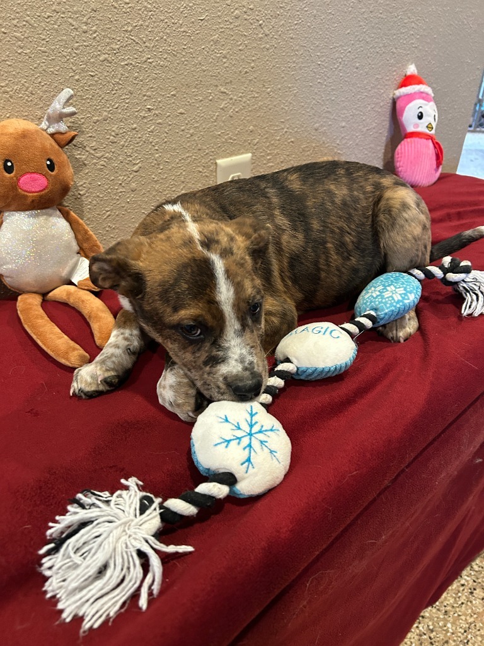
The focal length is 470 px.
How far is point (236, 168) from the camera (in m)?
0.93
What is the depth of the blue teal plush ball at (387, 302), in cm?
62.3
